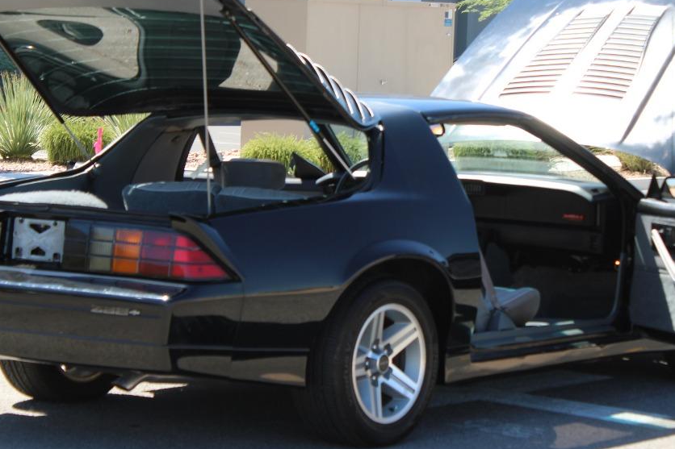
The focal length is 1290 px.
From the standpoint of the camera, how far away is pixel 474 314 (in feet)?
17.8

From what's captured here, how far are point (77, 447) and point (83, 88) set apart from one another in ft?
6.07

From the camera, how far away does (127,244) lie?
4.76 metres

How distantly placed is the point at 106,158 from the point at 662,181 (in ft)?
8.75

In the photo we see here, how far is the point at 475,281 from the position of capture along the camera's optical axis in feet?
17.8

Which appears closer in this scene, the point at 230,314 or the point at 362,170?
the point at 230,314

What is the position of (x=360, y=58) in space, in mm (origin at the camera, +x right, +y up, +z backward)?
(336, 2428, -18830)

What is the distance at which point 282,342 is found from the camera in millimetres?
4824

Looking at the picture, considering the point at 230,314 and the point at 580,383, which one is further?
the point at 580,383

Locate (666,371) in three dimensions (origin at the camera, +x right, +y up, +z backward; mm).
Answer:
(1729, -772, -6809)

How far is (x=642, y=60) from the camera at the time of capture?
638 cm

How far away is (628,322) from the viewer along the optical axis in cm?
607

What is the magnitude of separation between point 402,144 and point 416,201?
283mm

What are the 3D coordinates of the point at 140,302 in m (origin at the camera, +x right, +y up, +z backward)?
(-0.70, -0.28, -4.60)

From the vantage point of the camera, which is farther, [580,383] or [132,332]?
[580,383]

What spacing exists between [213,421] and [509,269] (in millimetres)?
1862

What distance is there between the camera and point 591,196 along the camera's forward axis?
627 centimetres

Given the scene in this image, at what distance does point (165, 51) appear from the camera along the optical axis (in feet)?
18.4

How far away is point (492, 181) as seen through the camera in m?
6.64

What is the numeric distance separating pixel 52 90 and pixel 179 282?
1959mm

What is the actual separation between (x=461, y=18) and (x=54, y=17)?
36.1m
